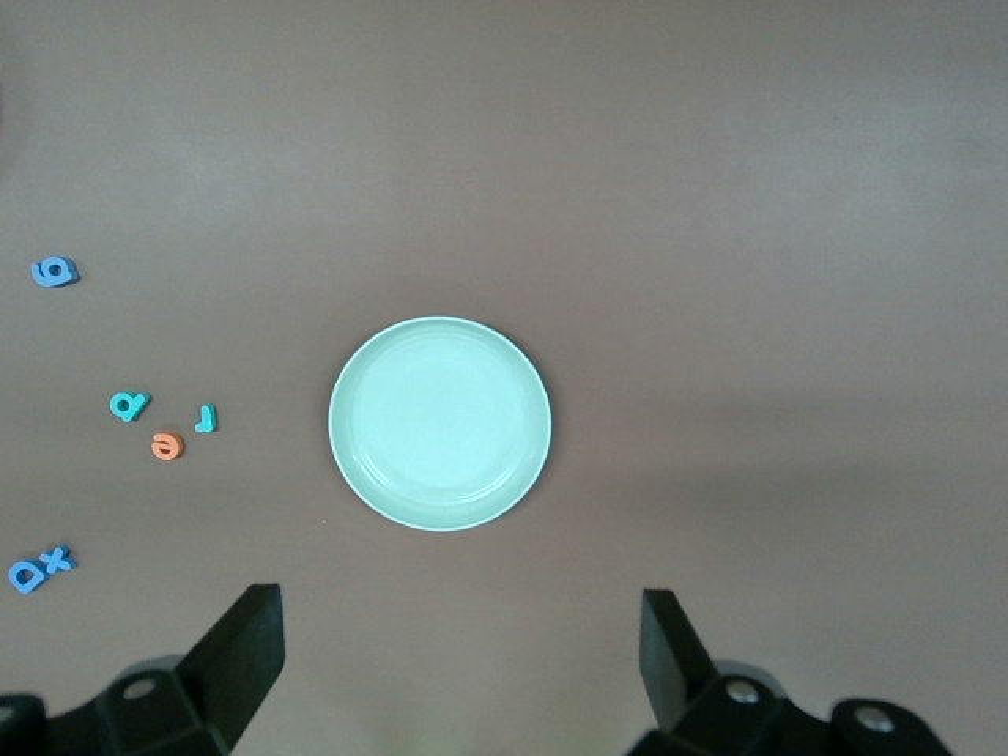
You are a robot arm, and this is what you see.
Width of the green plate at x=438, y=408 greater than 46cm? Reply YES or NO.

NO

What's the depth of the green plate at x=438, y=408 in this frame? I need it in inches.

From the viewpoint of this photo, the green plate at x=438, y=408 is 22.2in away.

